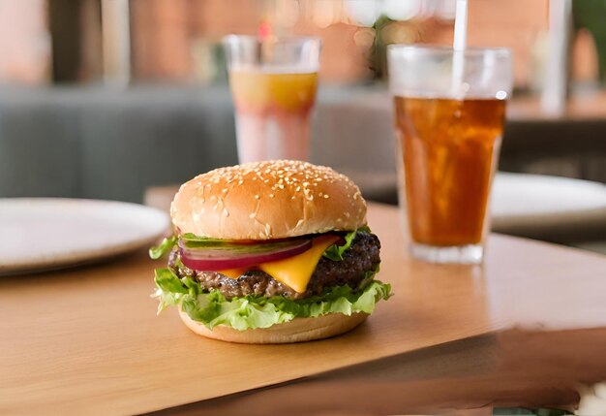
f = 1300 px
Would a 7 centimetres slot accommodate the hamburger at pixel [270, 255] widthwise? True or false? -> false
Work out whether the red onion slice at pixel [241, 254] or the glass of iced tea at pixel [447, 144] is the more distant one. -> the glass of iced tea
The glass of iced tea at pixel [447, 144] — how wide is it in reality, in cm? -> ~7.1 centimetres
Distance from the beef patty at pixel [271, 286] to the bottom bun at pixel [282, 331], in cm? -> ~2.5 centimetres
